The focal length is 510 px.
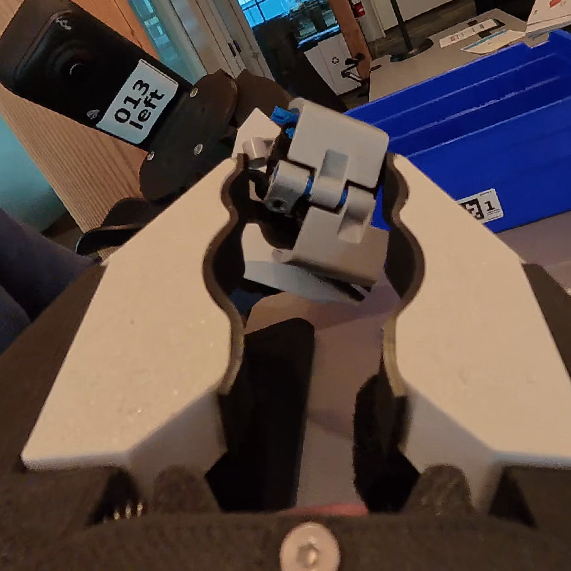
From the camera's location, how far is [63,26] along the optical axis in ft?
0.637

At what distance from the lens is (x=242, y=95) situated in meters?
0.230

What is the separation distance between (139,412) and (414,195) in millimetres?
71

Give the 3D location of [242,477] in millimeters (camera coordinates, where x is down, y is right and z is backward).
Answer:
(111, -24, -330)

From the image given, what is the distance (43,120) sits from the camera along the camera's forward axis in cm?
67.5

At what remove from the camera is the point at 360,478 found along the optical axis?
31.1 centimetres

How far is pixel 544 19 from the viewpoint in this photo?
0.311 metres

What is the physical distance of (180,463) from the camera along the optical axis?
2.85 inches

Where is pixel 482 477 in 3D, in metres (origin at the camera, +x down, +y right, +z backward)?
(0.023, 0.025, -0.067)

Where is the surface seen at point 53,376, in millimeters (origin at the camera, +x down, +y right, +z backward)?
(12, -32, -76)

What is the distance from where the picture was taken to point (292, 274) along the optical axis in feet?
0.576

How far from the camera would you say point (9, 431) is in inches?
2.77

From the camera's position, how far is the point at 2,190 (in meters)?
3.116
